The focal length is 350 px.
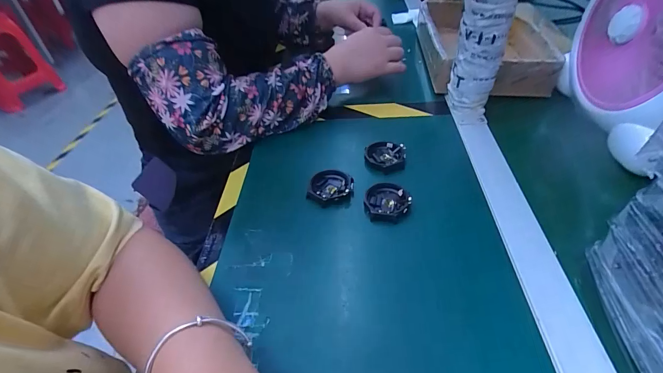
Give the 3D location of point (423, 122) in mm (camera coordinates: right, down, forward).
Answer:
(134, -93, 506)

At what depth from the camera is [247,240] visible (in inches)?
14.37

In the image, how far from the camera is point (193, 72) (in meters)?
0.422

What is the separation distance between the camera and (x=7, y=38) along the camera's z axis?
2021mm

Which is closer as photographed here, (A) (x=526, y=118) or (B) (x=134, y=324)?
(B) (x=134, y=324)

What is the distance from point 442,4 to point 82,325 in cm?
75.1

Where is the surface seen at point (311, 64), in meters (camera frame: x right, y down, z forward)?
(-0.028, -0.173, 0.494)

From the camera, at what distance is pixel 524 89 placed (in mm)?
528

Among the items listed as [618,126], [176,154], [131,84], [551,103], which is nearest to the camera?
[618,126]

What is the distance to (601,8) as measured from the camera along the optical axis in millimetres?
458

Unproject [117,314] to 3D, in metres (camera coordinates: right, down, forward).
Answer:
(-0.161, 0.097, 0.262)

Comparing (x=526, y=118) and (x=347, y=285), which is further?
(x=526, y=118)

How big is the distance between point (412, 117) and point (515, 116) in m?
0.181

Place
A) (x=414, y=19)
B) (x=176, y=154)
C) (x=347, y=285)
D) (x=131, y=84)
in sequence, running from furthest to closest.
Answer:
(x=414, y=19)
(x=176, y=154)
(x=131, y=84)
(x=347, y=285)

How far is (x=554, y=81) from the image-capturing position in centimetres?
51.4

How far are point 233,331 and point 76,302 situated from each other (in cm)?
12.4

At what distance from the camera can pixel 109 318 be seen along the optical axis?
0.263m

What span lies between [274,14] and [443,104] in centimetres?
38.1

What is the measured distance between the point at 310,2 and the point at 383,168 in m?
0.426

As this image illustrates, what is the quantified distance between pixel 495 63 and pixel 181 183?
53.0cm

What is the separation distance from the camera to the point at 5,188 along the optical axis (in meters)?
0.209

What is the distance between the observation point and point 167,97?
1.388 feet

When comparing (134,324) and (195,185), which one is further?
(195,185)
